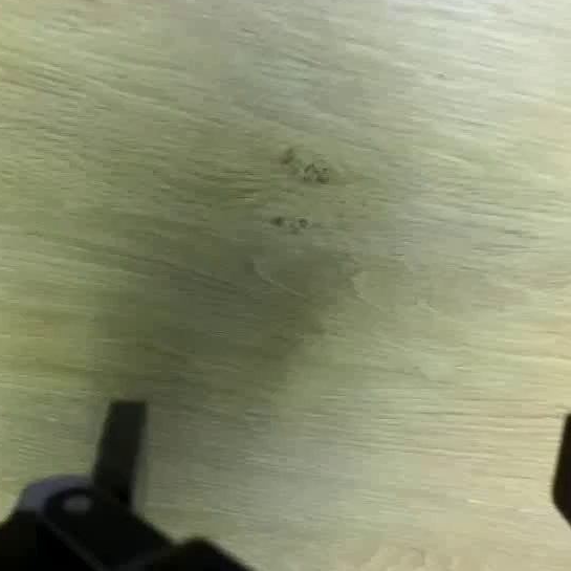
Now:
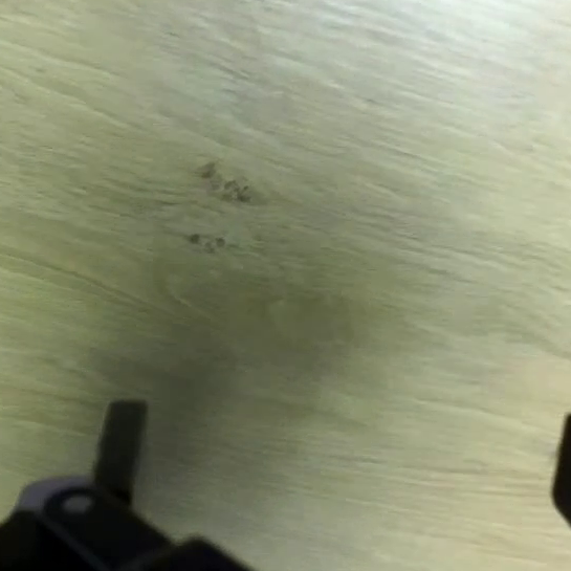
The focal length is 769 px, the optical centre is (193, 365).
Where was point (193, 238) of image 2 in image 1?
[276, 221]
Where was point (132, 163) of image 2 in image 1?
[214, 156]
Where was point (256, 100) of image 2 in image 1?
[330, 85]
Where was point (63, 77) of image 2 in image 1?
[144, 80]
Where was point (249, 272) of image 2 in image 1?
[331, 248]
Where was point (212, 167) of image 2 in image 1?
[291, 153]
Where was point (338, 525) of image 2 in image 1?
[427, 476]
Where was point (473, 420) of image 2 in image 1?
[551, 368]
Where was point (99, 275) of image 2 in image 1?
[188, 263]
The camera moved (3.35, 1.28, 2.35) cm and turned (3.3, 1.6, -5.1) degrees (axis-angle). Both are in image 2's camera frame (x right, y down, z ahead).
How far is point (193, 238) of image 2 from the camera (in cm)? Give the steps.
In image 1: (276, 221)
Lens distortion: small
With the camera's turn undone = (276, 221) rotated by (-3.3, -1.6, 5.1) degrees = (264, 274)
Shift in x = 264 - 193 = 71 px
Pixels from centre = 264 - 193 = 71 px
Depth = (focal length * move right - pixels from centre * move ahead) / shift = (769 * 3.35 - 71 * 2.35) / 71 = (2576.15 - 166.85) / 71 = 2409.3 / 71 = 33.9 cm
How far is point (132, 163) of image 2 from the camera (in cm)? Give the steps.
In image 1: (214, 156)
Lens distortion: small
With the camera's turn undone = (214, 156) rotated by (-3.3, -1.6, 5.1) degrees = (209, 205)
Shift in x = 209 - 132 = 77 px
Pixels from centre = 209 - 193 = 16 px
Depth = (focal length * move right - pixels from centre * move ahead) / shift = (769 * 3.35 - 16 * 2.35) / 77 = (2576.15 - 37.6) / 77 = 2538.55 / 77 = 33.0 cm
